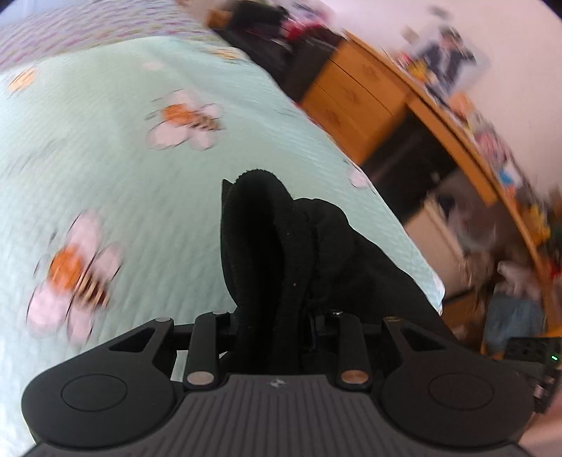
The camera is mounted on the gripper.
Operator: In this photo, does point (410, 71) lie less than 250cm from the point the shot was taken from?
Robot: yep
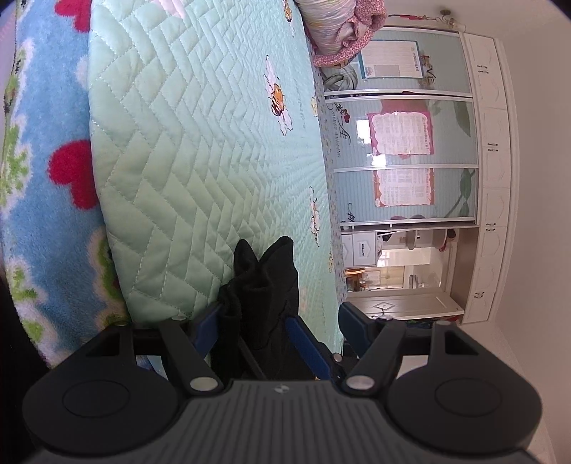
Operator: In this photo, does point (70, 282) lie less than 4cm from the point the shot was taken from?
Robot: nope
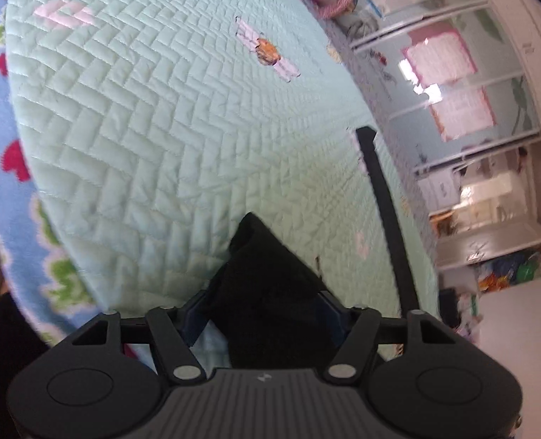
Operator: In this photo, does point (412, 189) lie less than 60cm from the point the shot was taken from?
Robot: nope
